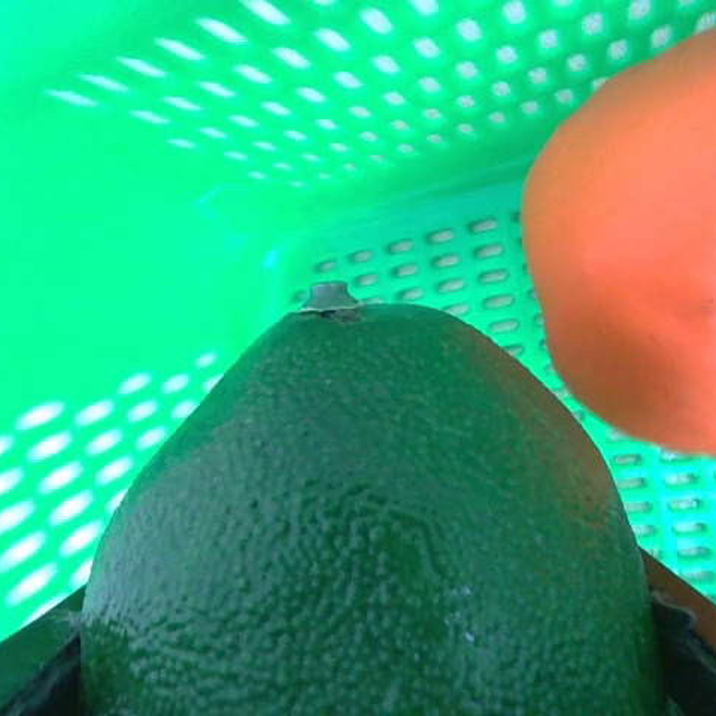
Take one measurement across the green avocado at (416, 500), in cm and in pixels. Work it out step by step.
Actual span ~ 6.5 cm
Edge pixels: (124, 500), (619, 500)
Span in the image = 619 - 124 = 495 px
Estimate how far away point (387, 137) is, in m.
0.124
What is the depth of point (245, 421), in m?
0.071
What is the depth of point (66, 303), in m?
0.118
